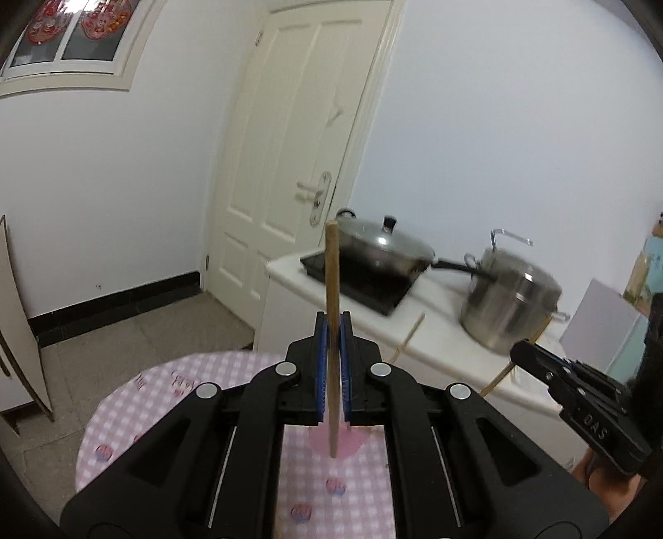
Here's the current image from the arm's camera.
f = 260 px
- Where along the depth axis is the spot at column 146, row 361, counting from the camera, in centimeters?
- 94.9 cm
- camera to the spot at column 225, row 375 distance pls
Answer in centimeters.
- 38.3 cm
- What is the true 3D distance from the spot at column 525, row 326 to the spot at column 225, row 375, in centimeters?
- 68.9 cm
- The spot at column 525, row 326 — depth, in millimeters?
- 502 mm
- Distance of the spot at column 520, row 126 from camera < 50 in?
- yes
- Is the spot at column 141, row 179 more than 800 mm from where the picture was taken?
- yes
